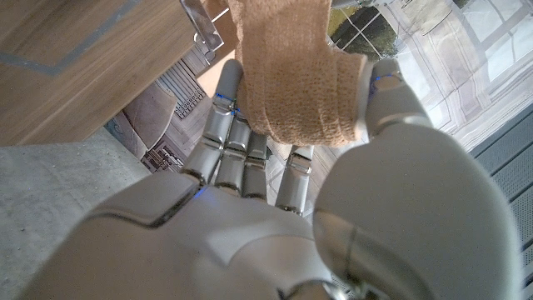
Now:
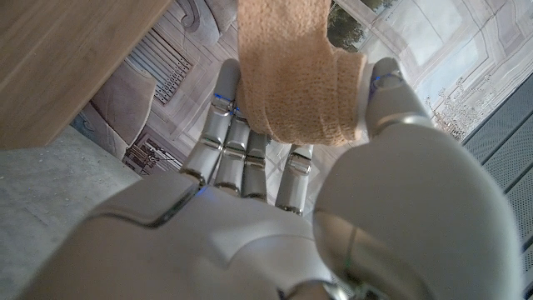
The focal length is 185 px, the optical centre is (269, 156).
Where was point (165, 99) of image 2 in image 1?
[182, 115]
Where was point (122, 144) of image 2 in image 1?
[142, 147]
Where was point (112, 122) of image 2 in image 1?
[138, 129]
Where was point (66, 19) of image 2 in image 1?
[123, 59]
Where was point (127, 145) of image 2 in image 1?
[147, 148]
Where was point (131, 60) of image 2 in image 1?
[160, 81]
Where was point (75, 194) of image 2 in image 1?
[101, 184]
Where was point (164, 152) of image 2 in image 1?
[176, 158]
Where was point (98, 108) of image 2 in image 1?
[128, 117]
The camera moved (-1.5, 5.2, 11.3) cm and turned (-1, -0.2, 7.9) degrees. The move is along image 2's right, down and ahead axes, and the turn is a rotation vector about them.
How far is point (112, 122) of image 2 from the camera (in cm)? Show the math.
Match in image 1: (138, 129)
Lens distortion: small
Corrected for the turn = (138, 129) rotated by (1, 0.2, -7.9) degrees = (136, 144)
Disparity in x = 136 - 112 = 24 px
Pixels from centre = 136 - 269 = -133 px
Depth = (focal length × move right - pixels from centre × move ahead) / disparity = (185 × (-1.5) - (-133) × 11.3) / 24 = (-277.5 - (-1502.9)) / 24 = 1225.4 / 24 = 51.1 cm
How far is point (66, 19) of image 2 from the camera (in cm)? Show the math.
Match in image 1: (123, 59)
Lens distortion: small, but non-square pixels can throw off triangulation
Depth ≈ 33.2 cm
